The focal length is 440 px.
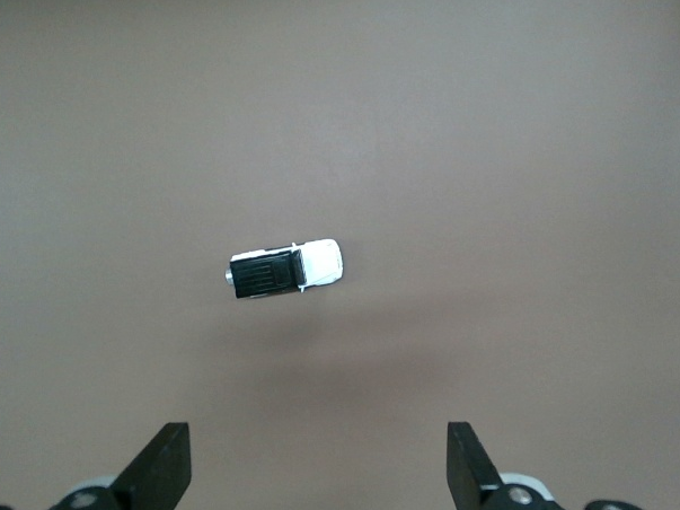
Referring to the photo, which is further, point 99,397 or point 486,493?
point 99,397

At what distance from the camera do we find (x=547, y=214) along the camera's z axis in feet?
1.714

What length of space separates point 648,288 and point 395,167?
34.7cm

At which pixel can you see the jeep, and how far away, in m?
(284, 269), 0.488 m

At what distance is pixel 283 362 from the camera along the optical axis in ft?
1.781

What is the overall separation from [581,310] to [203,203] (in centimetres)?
48.0

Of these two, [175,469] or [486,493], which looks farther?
[175,469]

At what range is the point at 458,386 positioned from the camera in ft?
1.776

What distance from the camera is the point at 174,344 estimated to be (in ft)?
1.781

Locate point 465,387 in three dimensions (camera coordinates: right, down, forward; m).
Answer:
(0.157, 0.166, 0.541)

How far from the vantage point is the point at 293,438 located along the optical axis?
1.804 ft

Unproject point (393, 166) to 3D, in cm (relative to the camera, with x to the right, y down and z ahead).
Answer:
(6.3, -10.5, 52.1)

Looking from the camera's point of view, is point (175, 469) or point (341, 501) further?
point (341, 501)

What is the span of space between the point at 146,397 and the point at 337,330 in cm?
25.8

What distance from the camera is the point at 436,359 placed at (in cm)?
53.9

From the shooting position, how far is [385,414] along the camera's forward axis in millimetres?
546

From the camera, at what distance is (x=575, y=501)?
551 mm

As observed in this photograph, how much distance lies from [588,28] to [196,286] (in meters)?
0.554
